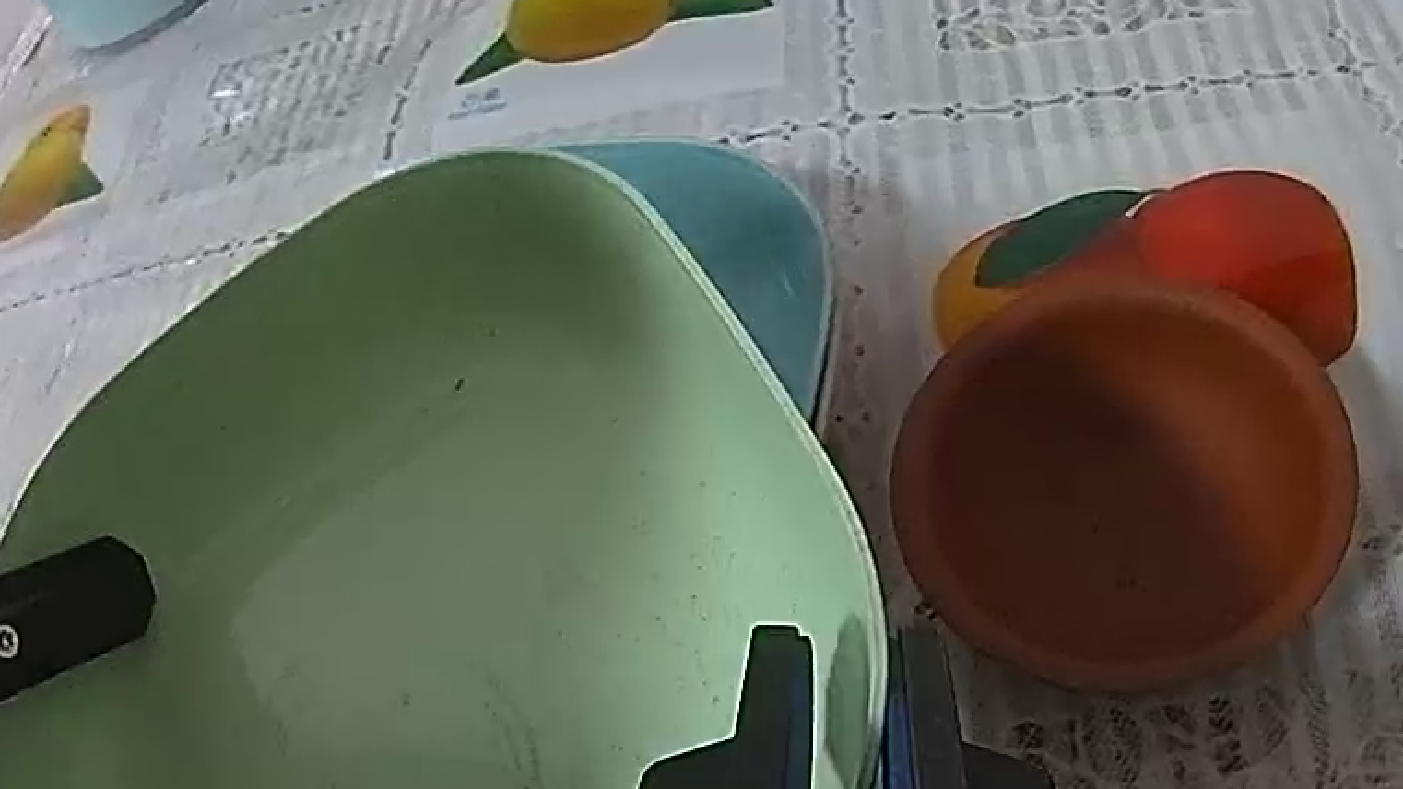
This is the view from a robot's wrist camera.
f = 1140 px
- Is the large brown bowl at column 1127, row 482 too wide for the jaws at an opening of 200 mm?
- No.
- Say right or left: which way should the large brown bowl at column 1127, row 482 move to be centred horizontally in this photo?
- Left.
